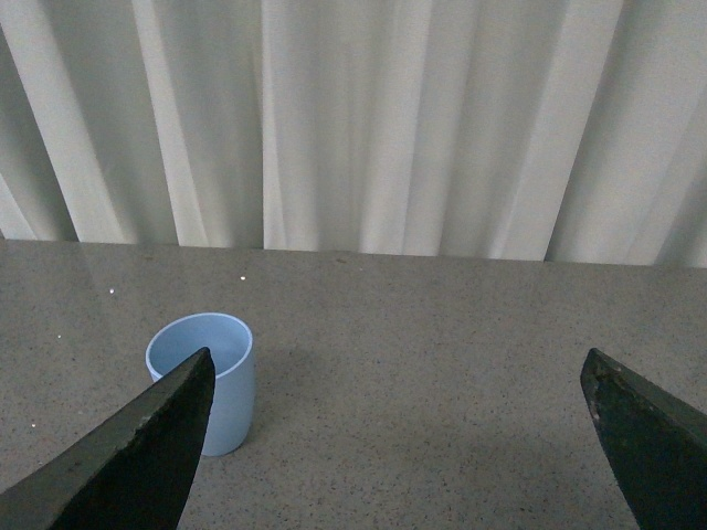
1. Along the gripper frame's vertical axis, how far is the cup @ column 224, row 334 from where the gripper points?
Shift 162 mm down.
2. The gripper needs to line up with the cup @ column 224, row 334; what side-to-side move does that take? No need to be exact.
About 116 mm to the left, I think.
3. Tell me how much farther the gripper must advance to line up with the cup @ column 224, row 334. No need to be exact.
That'd be 218 mm.
